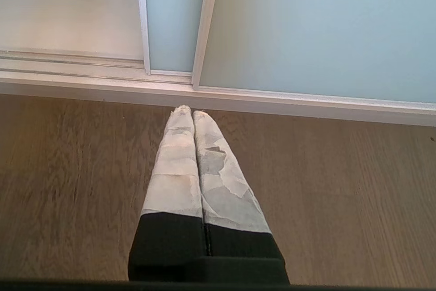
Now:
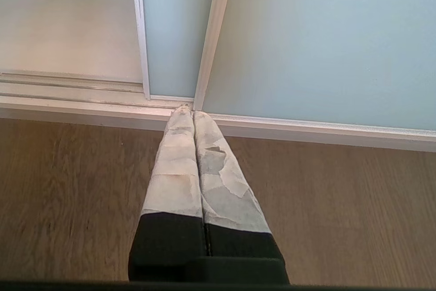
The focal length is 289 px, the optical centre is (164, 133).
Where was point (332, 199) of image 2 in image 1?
[323, 168]
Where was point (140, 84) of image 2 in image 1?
[141, 61]
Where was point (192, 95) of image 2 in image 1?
[190, 70]
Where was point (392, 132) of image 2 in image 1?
[381, 105]
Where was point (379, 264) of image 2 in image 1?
[367, 227]
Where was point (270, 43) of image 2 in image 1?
[262, 10]
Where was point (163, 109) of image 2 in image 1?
[163, 83]
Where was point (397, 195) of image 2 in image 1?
[385, 165]
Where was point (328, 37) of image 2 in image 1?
[316, 3]
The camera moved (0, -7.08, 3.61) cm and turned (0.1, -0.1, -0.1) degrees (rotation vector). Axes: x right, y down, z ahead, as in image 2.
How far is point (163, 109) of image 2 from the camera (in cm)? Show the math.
Same point in image 1: (163, 83)
Lens distortion: small
Without the rotation = (163, 83) rotated by (-0.1, 0.1, 0.1) degrees = (164, 84)
Parallax in y = 84 − 109 = -25 px
Pixels from centre = 84 − 133 = -49 px
Depth = (focal length × move down − pixels from centre × move ahead) ÷ parallax = (289 × (-7.08) − (-49) × 3.61) ÷ (-25) = (-2046.12 − (-176.89)) ÷ (-25) = -1869.23 ÷ (-25) = 74.8 cm
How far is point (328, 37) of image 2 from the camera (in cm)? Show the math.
Same point in image 1: (316, 3)
Lens distortion: small
Without the rotation = (316, 3) rotated by (-0.1, 0.1, 0.1) degrees = (317, 4)
Parallax in y = 4 − 37 = -33 px
Pixels from centre = 4 − 133 = -129 px
Depth = (focal length × move down − pixels from centre × move ahead) ÷ parallax = (289 × (-7.08) − (-129) × 3.61) ÷ (-33) = (-2046.12 − (-465.69)) ÷ (-33) = -1580.43 ÷ (-33) = 47.9 cm
